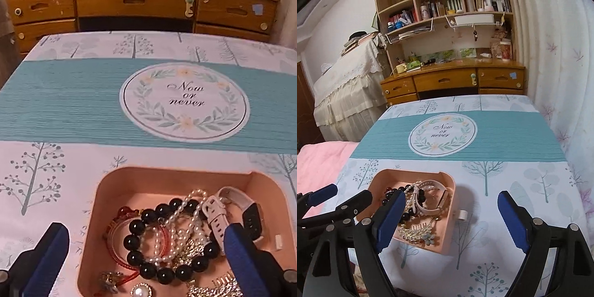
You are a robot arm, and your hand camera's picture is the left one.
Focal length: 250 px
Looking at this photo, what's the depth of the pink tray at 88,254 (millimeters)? 191
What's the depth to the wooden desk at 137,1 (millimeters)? 901
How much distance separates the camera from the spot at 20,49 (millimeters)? 1067
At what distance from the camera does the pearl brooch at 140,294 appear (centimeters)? 19.3
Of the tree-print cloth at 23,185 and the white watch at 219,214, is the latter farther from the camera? no
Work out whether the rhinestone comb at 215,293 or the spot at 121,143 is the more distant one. spot at 121,143
